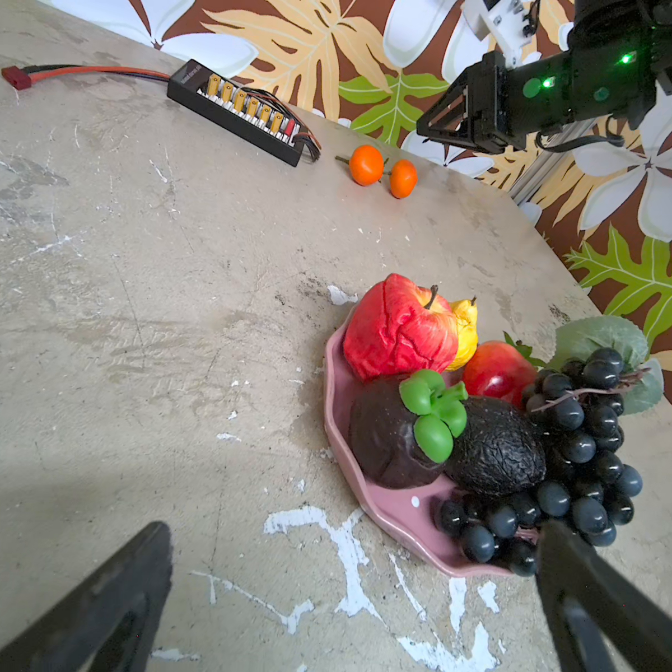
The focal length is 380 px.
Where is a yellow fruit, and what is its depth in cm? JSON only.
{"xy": [467, 311], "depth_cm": 28.0}
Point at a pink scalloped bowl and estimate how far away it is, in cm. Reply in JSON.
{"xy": [411, 526], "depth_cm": 22.3}
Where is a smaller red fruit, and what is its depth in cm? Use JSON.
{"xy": [497, 374], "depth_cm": 28.7}
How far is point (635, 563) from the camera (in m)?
0.320
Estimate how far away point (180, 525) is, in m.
0.175
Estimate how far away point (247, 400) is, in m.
0.228
